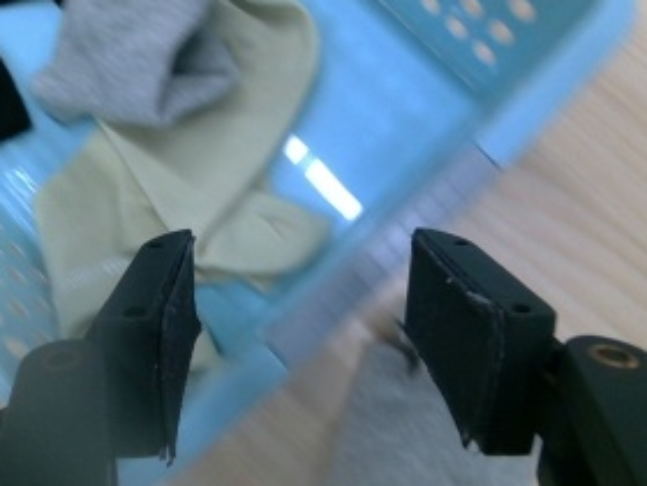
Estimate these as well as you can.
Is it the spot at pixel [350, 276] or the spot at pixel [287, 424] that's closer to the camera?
the spot at pixel [350, 276]

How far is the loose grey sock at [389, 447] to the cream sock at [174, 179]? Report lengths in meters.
0.143 m

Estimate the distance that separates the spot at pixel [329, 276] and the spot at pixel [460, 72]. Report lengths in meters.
0.135 m

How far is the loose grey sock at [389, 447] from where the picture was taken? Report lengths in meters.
0.214 m

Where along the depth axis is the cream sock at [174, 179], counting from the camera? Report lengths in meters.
0.203 m

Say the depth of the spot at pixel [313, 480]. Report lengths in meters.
0.213 m

